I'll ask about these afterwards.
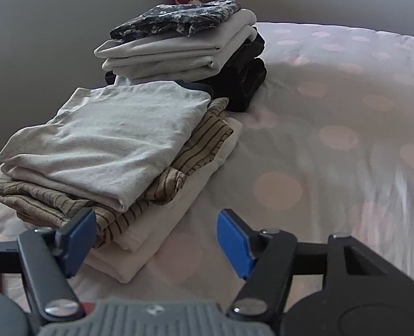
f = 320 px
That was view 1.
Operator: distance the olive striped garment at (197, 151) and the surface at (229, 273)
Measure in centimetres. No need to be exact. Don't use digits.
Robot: seventeen centimetres
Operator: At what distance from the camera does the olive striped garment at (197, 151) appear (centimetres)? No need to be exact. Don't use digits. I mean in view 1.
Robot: forty-three centimetres
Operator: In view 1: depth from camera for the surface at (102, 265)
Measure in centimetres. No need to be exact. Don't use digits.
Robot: thirty-five centimetres
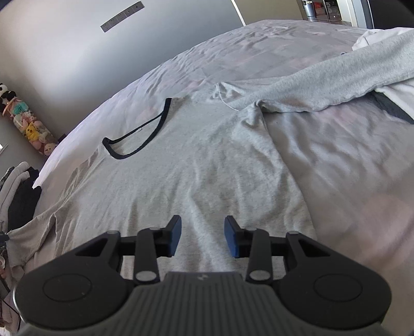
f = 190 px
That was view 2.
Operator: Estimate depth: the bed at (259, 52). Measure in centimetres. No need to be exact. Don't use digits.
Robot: forty-seven centimetres
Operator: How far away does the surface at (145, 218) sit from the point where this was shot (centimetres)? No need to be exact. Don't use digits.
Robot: twenty-five centimetres
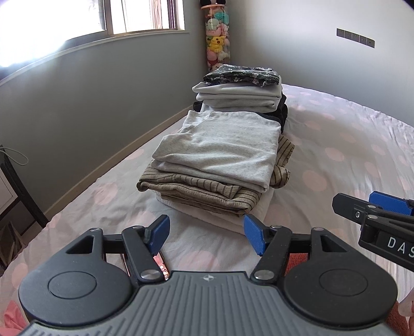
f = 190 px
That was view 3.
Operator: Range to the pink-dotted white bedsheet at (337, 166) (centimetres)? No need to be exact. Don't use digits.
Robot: forty-nine centimetres
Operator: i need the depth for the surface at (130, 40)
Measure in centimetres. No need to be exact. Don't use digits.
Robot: one hundred eleven centimetres
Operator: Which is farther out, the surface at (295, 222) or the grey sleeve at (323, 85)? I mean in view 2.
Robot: the grey sleeve at (323, 85)
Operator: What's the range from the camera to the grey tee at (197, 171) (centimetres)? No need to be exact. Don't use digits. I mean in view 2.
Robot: twenty-six centimetres
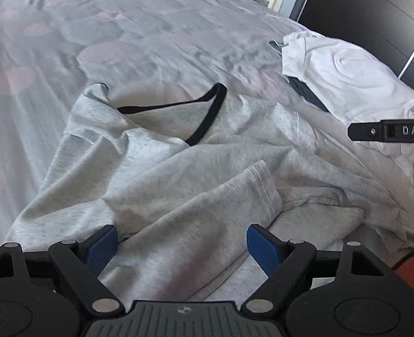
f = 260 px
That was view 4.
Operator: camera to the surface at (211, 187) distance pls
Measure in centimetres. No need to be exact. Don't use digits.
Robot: twenty-two centimetres
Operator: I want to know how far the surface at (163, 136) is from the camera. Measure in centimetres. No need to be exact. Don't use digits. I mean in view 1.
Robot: forty centimetres
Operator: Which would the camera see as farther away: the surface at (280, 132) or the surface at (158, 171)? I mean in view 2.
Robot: the surface at (158, 171)
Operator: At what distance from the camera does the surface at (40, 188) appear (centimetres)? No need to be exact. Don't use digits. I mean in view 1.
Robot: thirty-five centimetres
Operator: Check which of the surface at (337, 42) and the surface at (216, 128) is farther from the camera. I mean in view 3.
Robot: the surface at (337, 42)
